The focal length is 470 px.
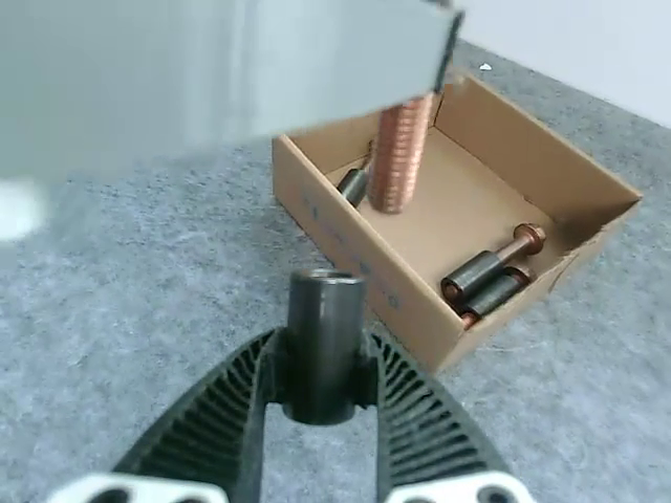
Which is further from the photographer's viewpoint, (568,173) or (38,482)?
(568,173)

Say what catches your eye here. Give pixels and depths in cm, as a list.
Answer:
- short dark grey metal sleeve (326,320): 11.1 cm

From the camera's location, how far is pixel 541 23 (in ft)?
1.334

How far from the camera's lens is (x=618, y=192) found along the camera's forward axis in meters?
0.272

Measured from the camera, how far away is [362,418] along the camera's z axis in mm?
223

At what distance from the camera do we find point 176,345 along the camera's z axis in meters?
0.235

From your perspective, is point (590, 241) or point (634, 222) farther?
point (634, 222)

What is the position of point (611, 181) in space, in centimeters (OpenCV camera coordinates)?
(15.1, -4.0, 27.1)

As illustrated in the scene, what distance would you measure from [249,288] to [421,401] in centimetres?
17.7

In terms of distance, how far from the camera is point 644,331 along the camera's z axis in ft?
0.885

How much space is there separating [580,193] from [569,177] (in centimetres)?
1.1

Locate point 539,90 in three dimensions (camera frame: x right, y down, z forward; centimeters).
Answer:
(16.7, -14.0, 41.4)

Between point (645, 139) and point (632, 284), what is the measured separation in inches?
6.28

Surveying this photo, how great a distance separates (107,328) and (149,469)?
182 millimetres

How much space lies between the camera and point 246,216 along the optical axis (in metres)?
0.292

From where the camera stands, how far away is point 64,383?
21.7 centimetres

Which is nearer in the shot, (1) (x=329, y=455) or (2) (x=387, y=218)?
(1) (x=329, y=455)

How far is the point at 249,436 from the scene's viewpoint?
8.8 centimetres
